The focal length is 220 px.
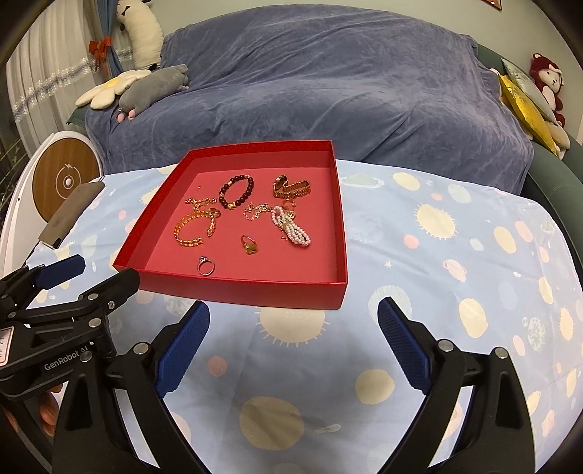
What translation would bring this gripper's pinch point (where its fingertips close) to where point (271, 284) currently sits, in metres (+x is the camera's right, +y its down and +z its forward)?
(-0.017, 0.000, 0.040)

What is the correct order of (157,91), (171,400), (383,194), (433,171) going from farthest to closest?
1. (157,91)
2. (433,171)
3. (383,194)
4. (171,400)

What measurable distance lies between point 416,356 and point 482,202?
37.8 cm

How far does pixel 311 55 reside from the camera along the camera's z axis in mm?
819

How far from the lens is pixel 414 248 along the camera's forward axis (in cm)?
23.8

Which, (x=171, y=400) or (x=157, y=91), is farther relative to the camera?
(x=157, y=91)

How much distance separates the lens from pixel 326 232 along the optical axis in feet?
0.856

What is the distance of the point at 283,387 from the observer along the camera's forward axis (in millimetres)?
156

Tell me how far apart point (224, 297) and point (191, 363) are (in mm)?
74

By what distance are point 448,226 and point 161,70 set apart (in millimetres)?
1440

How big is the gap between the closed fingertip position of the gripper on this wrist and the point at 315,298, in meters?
0.059

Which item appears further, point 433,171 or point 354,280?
point 433,171

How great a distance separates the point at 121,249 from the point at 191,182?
0.624ft

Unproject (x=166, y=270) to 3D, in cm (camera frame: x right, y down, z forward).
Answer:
(-15.0, 4.1, 23.7)

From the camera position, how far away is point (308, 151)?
0.331m

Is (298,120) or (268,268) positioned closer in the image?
(268,268)

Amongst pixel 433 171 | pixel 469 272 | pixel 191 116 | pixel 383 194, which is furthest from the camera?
pixel 191 116

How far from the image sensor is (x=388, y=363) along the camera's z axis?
16.1 centimetres

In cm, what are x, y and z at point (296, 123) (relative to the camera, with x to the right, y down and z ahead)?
(1.7, -38.6, 70.1)

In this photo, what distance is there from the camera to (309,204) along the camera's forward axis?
0.972 feet

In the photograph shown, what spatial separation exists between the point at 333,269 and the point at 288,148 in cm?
20.6

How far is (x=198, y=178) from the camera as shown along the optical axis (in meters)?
0.361

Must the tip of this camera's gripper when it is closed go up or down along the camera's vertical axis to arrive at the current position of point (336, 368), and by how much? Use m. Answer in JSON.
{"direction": "down", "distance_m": 0.076}

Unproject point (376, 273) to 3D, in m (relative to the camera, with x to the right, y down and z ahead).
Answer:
(0.090, 0.039, 0.223)

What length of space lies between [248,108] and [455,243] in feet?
2.462

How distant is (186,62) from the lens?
990 mm

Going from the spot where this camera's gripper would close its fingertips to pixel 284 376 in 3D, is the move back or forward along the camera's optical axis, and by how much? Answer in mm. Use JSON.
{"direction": "forward", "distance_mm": 33}
